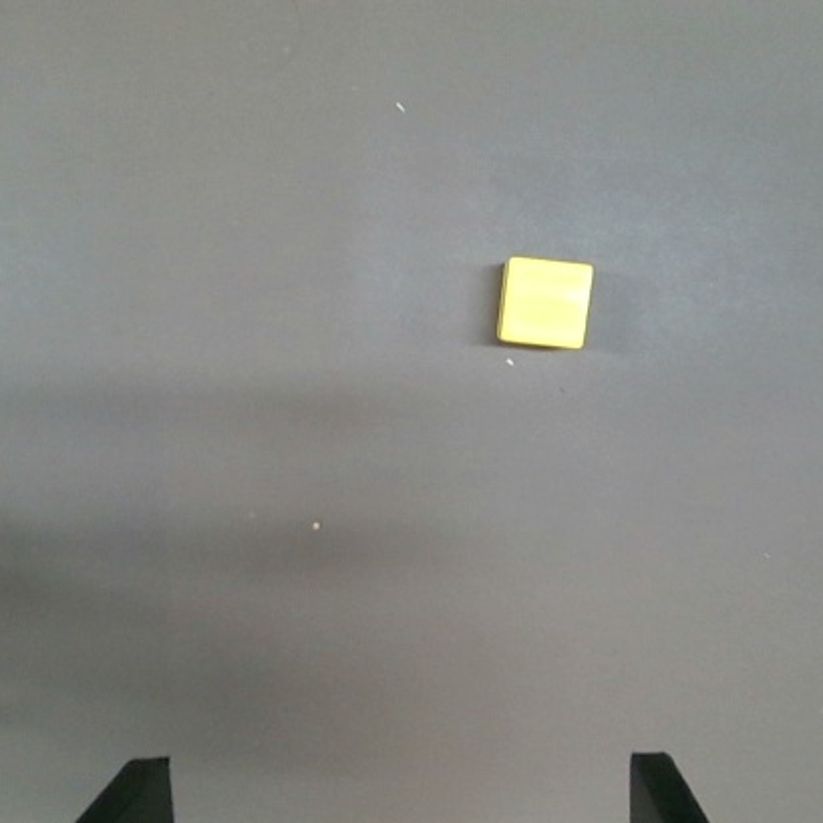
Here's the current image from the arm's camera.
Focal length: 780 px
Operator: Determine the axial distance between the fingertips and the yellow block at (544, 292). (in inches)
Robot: 12.4
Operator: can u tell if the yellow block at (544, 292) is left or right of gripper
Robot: right
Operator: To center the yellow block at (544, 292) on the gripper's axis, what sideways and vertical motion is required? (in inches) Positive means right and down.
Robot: [2.7, -5.5]
